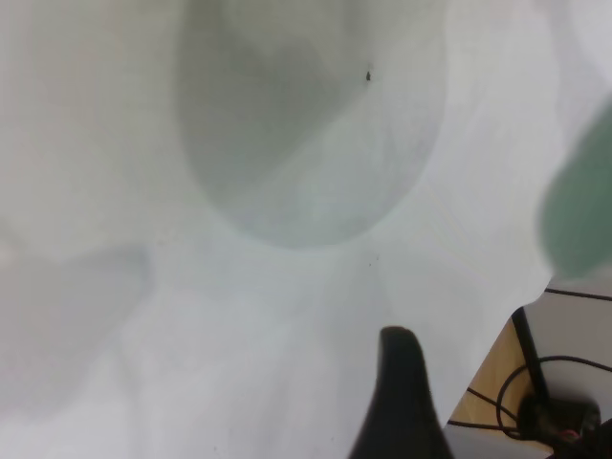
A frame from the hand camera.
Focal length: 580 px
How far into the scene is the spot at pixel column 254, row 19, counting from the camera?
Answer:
26 centimeters.
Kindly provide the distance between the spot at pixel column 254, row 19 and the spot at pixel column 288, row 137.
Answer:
5 centimeters.
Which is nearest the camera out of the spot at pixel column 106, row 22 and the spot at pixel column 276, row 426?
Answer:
The spot at pixel column 106, row 22.
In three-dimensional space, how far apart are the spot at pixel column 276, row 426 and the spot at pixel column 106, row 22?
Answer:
20 centimeters.
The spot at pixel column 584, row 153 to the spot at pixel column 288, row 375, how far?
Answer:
42 centimeters.
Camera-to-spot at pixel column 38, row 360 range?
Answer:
20 centimeters.
